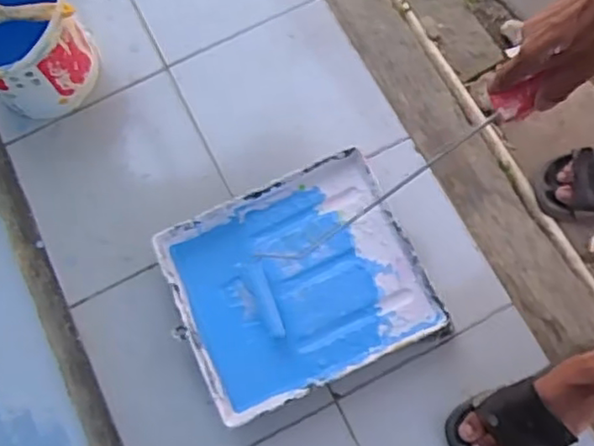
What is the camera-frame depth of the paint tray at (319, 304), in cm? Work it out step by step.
Opposite edges: (185, 337), (403, 233)
True size parallel to the image plane ≈ 35.2 cm
Apparent size = sqrt((403 - 185)^2 + (337 - 233)^2) = 242 px
Focal length ≈ 640 px
Depth = focal length * true size / apparent size = 640 * 35.2 / 242 = 93.1 cm
